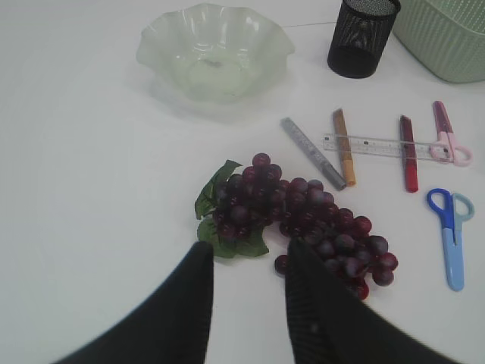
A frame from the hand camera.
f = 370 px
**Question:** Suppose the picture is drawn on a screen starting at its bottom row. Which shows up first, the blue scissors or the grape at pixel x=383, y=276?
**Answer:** the grape

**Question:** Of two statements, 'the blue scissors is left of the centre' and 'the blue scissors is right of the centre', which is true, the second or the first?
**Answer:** the second

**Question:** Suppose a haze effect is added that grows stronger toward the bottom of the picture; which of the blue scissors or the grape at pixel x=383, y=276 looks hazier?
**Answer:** the grape

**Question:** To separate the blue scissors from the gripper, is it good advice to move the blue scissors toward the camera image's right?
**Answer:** yes

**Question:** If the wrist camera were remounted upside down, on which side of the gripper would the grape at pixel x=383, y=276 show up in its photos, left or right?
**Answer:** left

